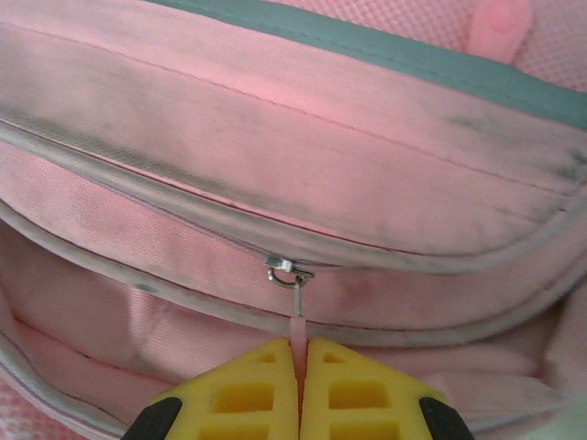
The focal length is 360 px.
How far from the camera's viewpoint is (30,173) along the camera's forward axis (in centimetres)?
10.7

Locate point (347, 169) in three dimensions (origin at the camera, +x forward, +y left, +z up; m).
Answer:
(0.090, -0.013, 0.014)

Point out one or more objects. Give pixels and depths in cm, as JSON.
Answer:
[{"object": "grey trim strip", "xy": [385, 50], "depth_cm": 9.0}, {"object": "metal slider", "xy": [282, 268], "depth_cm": 9.6}]

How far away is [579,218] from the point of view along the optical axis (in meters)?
0.089

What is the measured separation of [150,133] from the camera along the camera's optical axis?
0.311 ft

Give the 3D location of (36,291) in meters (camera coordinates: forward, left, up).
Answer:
(0.123, 0.088, -0.023)

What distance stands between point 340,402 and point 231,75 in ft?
0.266

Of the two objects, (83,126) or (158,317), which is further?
(158,317)

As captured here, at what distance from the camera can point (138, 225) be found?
0.340 ft

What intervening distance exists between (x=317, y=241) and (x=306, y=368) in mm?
31

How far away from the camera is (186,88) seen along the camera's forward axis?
0.095 metres

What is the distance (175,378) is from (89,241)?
52 mm

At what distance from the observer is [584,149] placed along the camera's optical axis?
0.281 feet

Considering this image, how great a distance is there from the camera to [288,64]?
0.091m

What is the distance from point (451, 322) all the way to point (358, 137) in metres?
0.058

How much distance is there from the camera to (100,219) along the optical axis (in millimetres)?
105

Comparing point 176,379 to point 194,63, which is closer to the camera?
point 194,63
